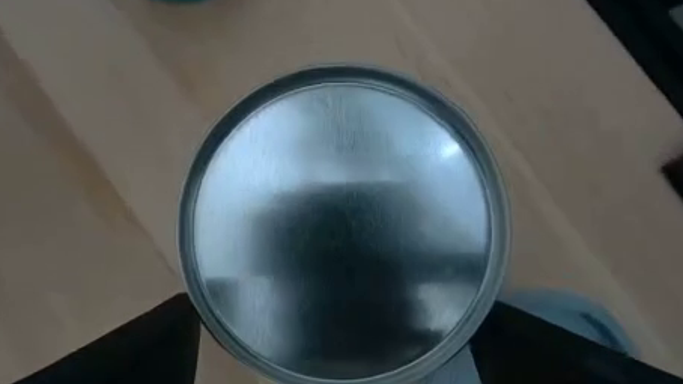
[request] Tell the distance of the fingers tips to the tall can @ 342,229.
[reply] 2.7 centimeters
